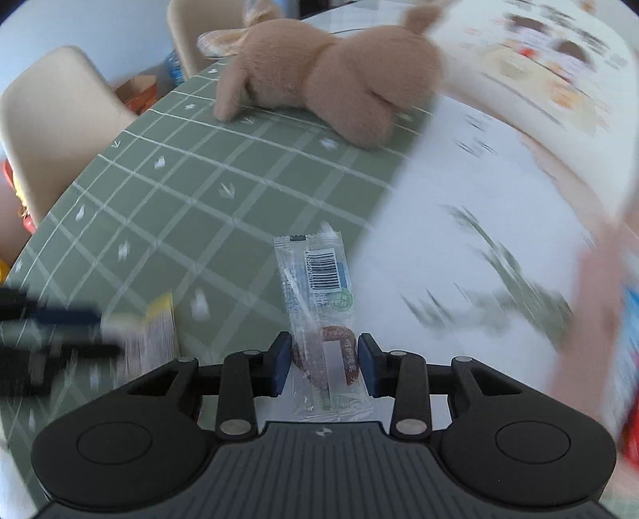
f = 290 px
What distance is the spot at pixel 89,252 from the camera at? Give it in centimeters.
Answer: 21.6 cm
Between the spot at pixel 526,265 and the barcode near 323,270, what's closest to the camera?
Answer: The barcode near 323,270
what is distance of the spot at pixel 104,103 to the camera
Give it in centimeters.
Answer: 64.0 cm
distance the barcode near 323,270 and the spot at pixel 364,312
Give it in centimeters.
Answer: 7.3 cm
Answer this for the image: the spot at pixel 243,143 closer to the camera than the spot at pixel 364,312?
Answer: No
Please report the distance between the lens and the spot at pixel 334,198. Give it in centimeters.
Answer: 24.0 cm
